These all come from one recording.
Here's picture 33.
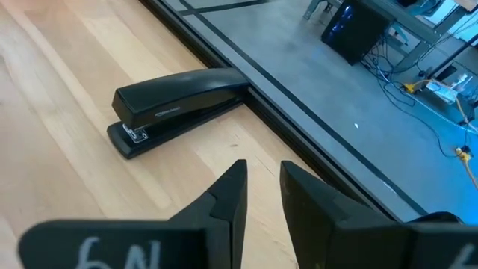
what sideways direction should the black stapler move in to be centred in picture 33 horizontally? right
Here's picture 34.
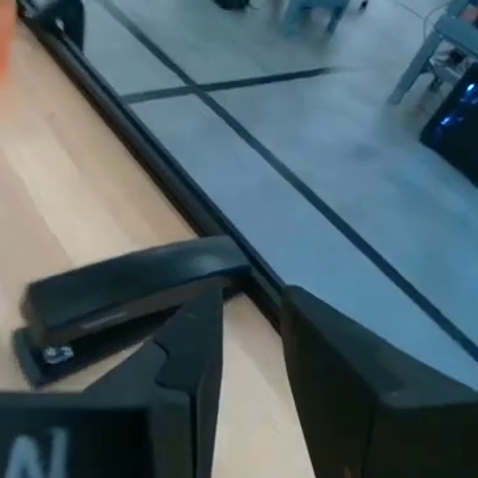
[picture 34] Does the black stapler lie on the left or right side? left
